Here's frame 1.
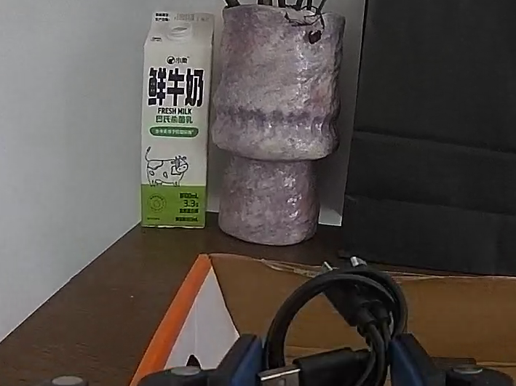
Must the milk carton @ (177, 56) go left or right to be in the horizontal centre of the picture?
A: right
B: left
A
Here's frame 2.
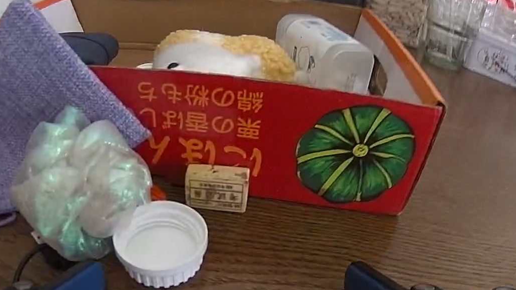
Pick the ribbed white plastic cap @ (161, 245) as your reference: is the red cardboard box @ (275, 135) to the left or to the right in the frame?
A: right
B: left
A
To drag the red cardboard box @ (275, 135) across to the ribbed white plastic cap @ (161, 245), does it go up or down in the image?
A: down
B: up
A
